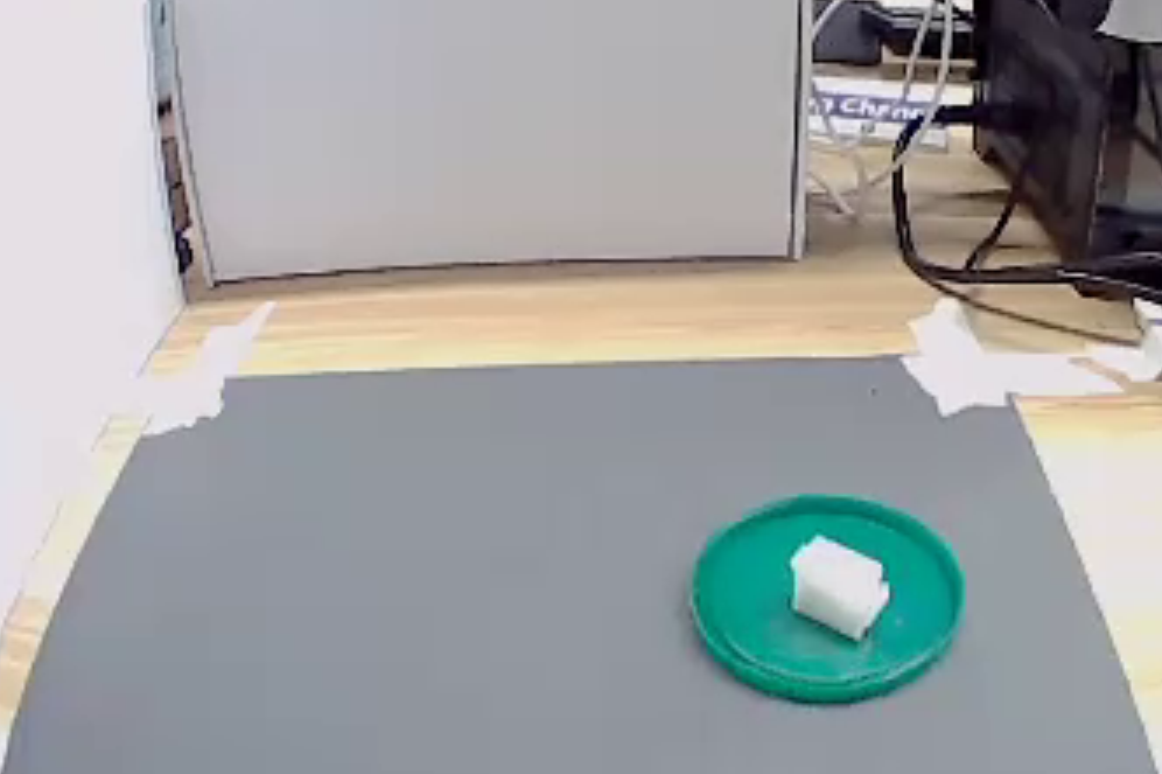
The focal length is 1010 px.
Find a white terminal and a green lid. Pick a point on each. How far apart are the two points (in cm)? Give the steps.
White terminal: pixel (834, 583), depth ~ 30.2 cm
Green lid: pixel (894, 642), depth ~ 29.5 cm
Offset in the image plane ~ 2.6 cm
Depth offset = 30.2 - 29.5 = 0.7 cm
Distance = sqrt(offset in the image plane**2 + depth offset**2) = sqrt(2.6**2 + 0.7**2) = 2.7 cm
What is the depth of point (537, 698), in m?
0.28
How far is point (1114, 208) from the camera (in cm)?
45.6
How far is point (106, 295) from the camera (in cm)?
39.3
